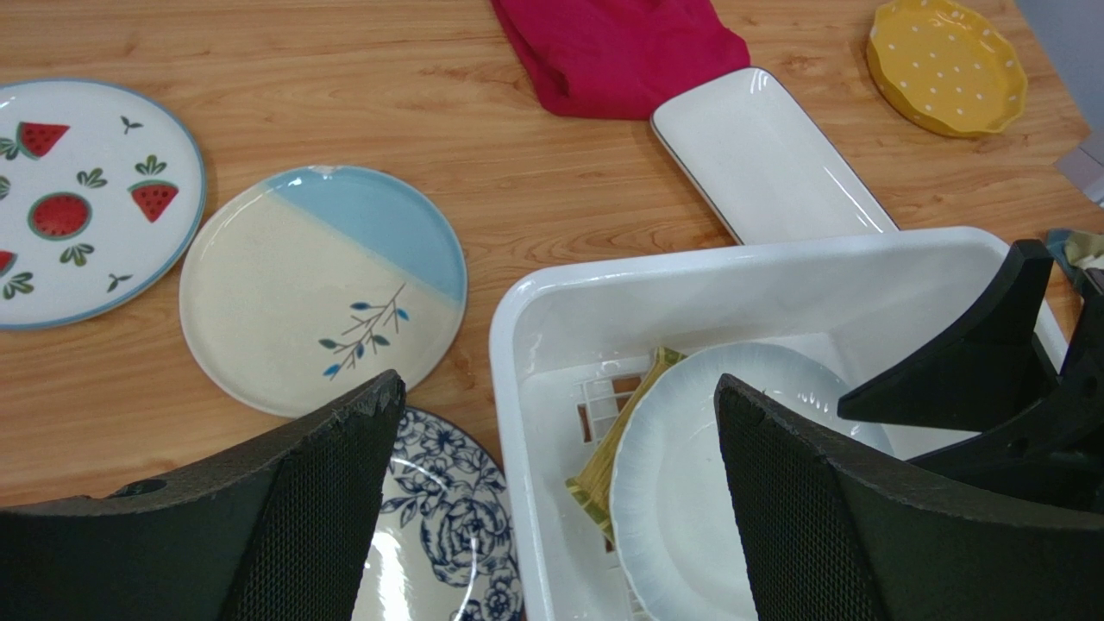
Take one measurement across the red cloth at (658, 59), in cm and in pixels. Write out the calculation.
Real span ~ 22.6 cm
Opposite edges: (520, 59), (749, 59)
Span in pixels = 749 - 520 = 229 px
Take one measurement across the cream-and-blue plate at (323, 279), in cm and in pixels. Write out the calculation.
Real span ~ 20.8 cm
Opposite edges: (181, 322), (460, 250)
Span in pixels = sqrt((460 - 181)**2 + (322 - 250)**2) = 288 px
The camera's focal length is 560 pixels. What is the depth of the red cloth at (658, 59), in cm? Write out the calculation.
Depth = focal length * real span / span in pixels = 560 * 22.6 / 229 = 55.3 cm
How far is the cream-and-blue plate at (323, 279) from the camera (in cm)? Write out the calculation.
Depth = focal length * real span / span in pixels = 560 * 20.8 / 288 = 40.4 cm
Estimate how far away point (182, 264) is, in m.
0.42
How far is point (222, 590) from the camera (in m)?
0.07
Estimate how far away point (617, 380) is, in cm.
43.0
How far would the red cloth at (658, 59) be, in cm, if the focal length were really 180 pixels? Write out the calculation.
Depth = focal length * real span / span in pixels = 180 * 22.6 / 229 = 17.8 cm
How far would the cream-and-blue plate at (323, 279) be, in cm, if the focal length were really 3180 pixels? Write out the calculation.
Depth = focal length * real span / span in pixels = 3180 * 20.8 / 288 = 229.7 cm
